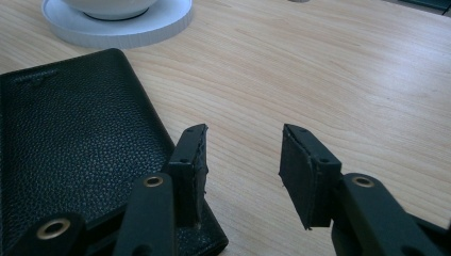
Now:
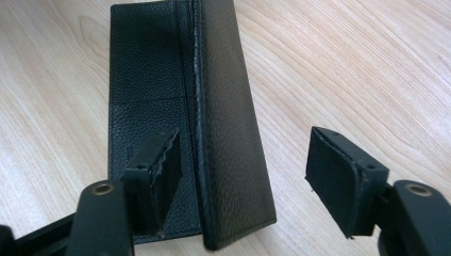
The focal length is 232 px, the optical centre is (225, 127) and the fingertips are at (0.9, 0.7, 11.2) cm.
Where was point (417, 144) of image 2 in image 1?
[347, 126]
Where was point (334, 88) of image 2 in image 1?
[260, 101]
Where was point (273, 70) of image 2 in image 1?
[199, 101]
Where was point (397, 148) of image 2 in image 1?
[334, 135]
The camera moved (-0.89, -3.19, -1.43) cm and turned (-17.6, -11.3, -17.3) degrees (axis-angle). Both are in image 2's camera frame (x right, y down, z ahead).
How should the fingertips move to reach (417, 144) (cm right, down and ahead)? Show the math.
In image 1: (347, 126)
Lens distortion: small
Without the rotation = (347, 126) rotated by (17.6, 11.3, 17.3) degrees = (422, 99)
Shift in y = 99 - 144 = -45 px
Pixels from centre = 99 - 127 = -28 px
Depth = (focal length * move down - pixels from centre * move ahead) / shift = (232 * (-3.19) - (-28) * (-1.43)) / (-45) = (-740.08 - 40.04) / (-45) = -780.12 / (-45) = 17.3 cm
Right of the camera ≈ 14.5 cm
Down from the camera ≈ 1.3 cm
Offset = (right, down, depth) - fingertips = (14.5, 1.3, 17.3) - (0.9, 0.7, 11.2) = (13.6, 0.6, 6.1) cm
Would the fingertips close on that exact spot? no
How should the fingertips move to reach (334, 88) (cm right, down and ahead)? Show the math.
In image 1: (260, 101)
Lens distortion: small
Without the rotation = (260, 101) rotated by (17.6, 11.3, 17.3) degrees = (332, 42)
Shift in y = 42 - 88 = -46 px
Pixels from centre = 42 - 127 = -85 px
Depth = (focal length * move down - pixels from centre * move ahead) / shift = (232 * (-3.19) - (-85) * (-1.43)) / (-46) = (-740.08 - 121.55) / (-46) = -861.63 / (-46) = 18.7 cm
Right of the camera = (x - centre x) * depth / focal length = (334 - 225) * 18.7 / 232 = 8.8 cm
Down from the camera = (y - centre y) * depth / focal length = (88 - 127) * 18.7 / 232 = -3.1 cm
Offset = (right, down, depth) - fingertips = (8.8, -3.1, 18.7) - (0.9, 0.7, 11.2) = (7.9, -3.8, 7.5) cm
Would the fingertips close on that exact spot? no
